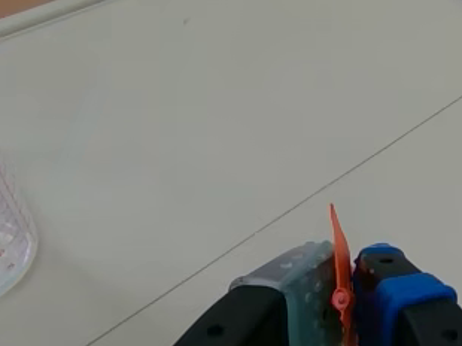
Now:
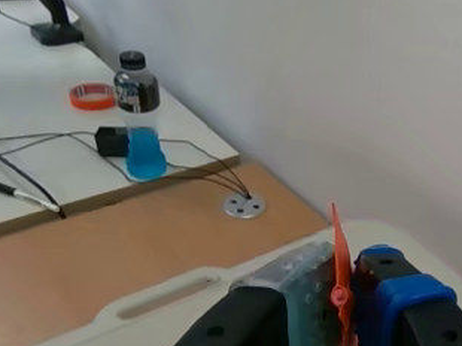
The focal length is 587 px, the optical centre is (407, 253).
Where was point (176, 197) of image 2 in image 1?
out of view
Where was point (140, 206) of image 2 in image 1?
out of view
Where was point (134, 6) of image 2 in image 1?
out of view
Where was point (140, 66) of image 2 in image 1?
out of view
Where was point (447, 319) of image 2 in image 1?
on the gripper
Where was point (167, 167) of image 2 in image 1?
out of view
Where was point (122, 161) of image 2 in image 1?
out of view
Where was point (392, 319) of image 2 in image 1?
on the gripper
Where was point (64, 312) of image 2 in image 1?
out of view
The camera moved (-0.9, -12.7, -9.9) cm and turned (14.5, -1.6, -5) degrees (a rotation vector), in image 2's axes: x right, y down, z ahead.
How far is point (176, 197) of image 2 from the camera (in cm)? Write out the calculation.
In image 1: out of view, so can't triangulate
Depth ≈ 103.8 cm
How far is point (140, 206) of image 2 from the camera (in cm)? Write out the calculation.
In image 1: out of view, so can't triangulate
Depth ≈ 100.5 cm
